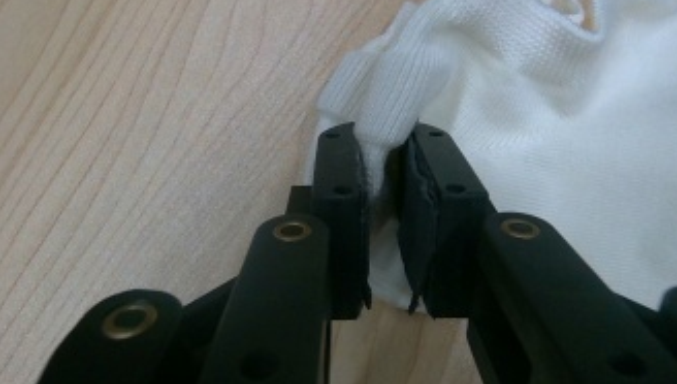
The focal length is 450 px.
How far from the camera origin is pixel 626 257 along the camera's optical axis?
96 mm

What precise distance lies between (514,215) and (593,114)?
4.3cm

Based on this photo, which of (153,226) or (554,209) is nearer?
(554,209)

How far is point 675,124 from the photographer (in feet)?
0.311

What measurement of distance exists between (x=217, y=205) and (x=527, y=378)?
0.083 m

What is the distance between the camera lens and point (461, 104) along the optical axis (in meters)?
0.102

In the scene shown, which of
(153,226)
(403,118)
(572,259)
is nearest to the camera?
(572,259)

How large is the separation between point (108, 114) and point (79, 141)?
0.035 feet

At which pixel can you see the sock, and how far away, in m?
(634, 133), 0.097 m

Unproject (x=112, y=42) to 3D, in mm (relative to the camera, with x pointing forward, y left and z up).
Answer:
(128, 65, 43)

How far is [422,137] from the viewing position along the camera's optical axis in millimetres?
93

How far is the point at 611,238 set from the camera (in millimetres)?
97

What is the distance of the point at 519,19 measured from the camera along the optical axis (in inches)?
3.73

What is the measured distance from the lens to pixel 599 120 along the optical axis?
0.325 feet

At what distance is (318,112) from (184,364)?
7.3 cm

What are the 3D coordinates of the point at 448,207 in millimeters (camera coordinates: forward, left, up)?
(76, -19, -3)

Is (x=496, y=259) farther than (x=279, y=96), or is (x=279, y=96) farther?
(x=279, y=96)

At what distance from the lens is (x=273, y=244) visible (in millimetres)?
71
